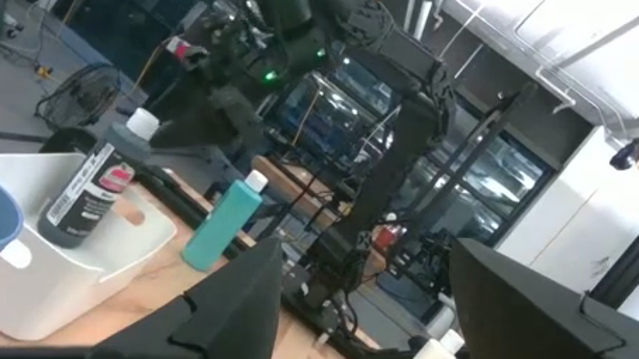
(1) How far must I translate sideways so my jaws align with the white cap at (141, 124)? Round it.
Solution: 8 inches to the left.
(2) How far should I advance the hand so its fingertips are level with the white cap at (141, 124)? Round it.
Solution: Approximately 14 inches.
